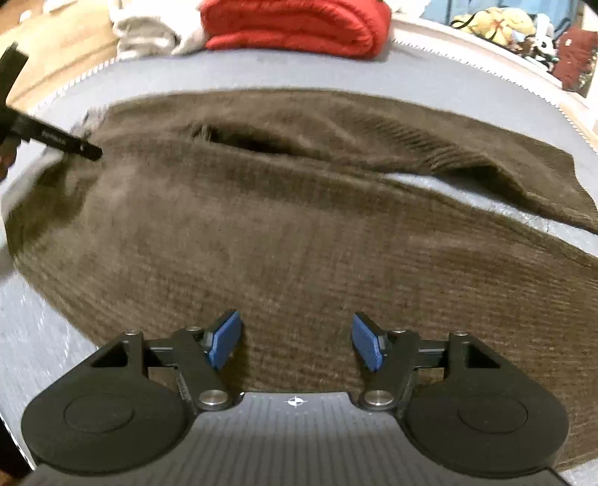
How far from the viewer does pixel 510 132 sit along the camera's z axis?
1.174 feet

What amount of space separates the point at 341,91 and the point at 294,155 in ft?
0.70

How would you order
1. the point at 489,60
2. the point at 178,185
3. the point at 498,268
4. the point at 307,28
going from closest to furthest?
the point at 498,268 < the point at 178,185 < the point at 307,28 < the point at 489,60

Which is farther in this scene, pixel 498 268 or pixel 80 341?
pixel 498 268

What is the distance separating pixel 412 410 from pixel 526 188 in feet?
1.22

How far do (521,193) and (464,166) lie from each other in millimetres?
85

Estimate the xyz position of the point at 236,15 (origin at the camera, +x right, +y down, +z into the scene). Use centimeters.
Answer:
(-18.0, -70.6, 59.8)

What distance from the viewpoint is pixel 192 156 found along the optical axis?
0.816ft

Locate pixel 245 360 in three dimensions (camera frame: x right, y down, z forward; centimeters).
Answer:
(-3.0, 6.4, 15.3)

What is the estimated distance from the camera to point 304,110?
325 mm

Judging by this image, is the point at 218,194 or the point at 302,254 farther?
the point at 218,194

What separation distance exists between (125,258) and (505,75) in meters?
1.39

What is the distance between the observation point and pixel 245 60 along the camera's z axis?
61.0 centimetres

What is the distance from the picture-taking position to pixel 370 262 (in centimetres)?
19.8

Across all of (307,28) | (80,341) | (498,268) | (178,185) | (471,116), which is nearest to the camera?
(80,341)

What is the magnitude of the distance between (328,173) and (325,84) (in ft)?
1.11

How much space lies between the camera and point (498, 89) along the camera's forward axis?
2.036 feet

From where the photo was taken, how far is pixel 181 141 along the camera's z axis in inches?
10.00

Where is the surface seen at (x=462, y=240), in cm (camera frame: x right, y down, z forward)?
(14.0, -0.9, 20.7)

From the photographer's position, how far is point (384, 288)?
0.18 metres

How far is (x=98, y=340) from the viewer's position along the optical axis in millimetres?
152

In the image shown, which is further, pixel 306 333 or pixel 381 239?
pixel 381 239

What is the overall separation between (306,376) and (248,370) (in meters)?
0.03
